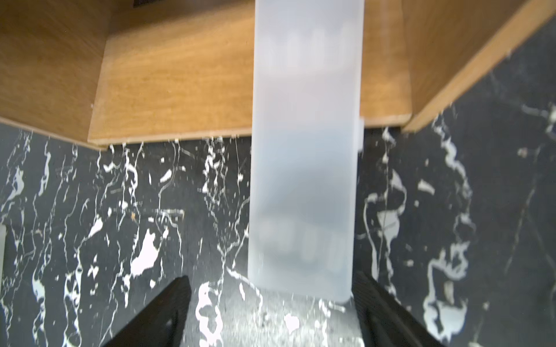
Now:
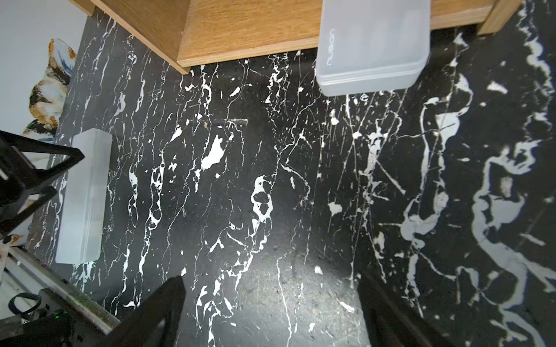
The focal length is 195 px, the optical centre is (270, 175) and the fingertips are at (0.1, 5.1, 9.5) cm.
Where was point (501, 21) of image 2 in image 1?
[421, 125]
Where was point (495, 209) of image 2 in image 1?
[444, 318]
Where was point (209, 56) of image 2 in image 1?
[127, 137]
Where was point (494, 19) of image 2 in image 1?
[415, 124]
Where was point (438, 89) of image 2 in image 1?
[375, 184]
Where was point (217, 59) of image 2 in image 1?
[139, 140]
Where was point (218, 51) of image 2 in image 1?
[138, 133]
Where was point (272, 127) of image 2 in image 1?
[213, 222]
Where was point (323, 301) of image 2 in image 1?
out of view
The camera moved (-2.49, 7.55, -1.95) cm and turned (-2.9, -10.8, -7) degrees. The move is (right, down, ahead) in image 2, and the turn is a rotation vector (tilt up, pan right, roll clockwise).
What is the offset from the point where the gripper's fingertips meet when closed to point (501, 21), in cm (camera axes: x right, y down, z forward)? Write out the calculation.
Same point in image 1: (421, 125)
Lens distortion: small
With the camera's turn undone = (421, 125) rotated by (2.9, 10.8, 7) degrees = (501, 129)
Parallax in y = 129 − 21 = 108 px
Pixels from centre = 129 − 175 = -46 px
Depth = (focal length × move down − pixels from centre × move ahead) / parallax = (195 × 7.55 − (-46) × (-1.95)) / 108 = (1472.25 − 89.7) / 108 = 1382.55 / 108 = 12.8 cm
Right of the camera ≈ 15.2 cm
Down from the camera ≈ -9.5 cm
Offset = (right, down, depth) − fingertips = (15.2, -9.5, 12.8) − (0.1, 5.1, 9.5) = (15.1, -14.6, 3.3) cm
Would closing now pinch that exact spot? no
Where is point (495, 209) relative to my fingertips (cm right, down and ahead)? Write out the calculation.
Same point in image 1: (444, 318)
Lens distortion: small
With the camera's turn undone = (444, 318) rotated by (2.9, 10.8, 7) degrees = (490, 356)
Parallax in y = 356 − 209 = 147 px
Pixels from centre = 356 − 175 = 181 px
Depth = (focal length × move down − pixels from centre × move ahead) / parallax = (195 × 7.55 − 181 × (-1.95)) / 147 = (1472.25 − (-352.95)) / 147 = 1825.2 / 147 = 12.4 cm
Right of the camera ≈ 14.4 cm
Down from the camera ≈ 2.0 cm
Offset = (right, down, depth) − fingertips = (14.4, 2.0, 12.4) − (0.1, 5.1, 9.5) = (14.3, -3.1, 2.9) cm
Would closing now pinch that exact spot? no
